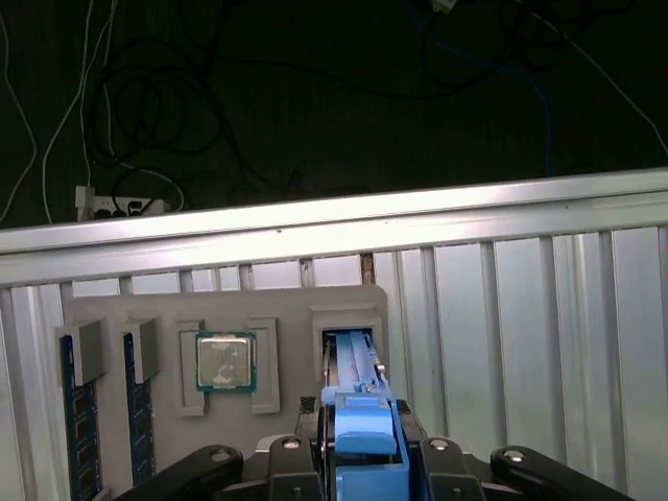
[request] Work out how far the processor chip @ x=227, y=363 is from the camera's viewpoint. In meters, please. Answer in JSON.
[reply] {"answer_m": 0.252}
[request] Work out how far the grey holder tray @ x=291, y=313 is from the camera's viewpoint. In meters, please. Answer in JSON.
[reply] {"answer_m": 0.264}
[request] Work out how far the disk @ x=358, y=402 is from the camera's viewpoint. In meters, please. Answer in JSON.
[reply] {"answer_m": 0.127}
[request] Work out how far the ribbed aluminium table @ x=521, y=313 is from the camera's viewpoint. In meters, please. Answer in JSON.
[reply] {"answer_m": 0.275}
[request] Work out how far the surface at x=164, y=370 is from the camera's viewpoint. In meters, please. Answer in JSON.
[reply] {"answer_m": 0.261}
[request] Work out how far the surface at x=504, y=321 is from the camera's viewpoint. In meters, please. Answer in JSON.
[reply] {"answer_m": 0.275}
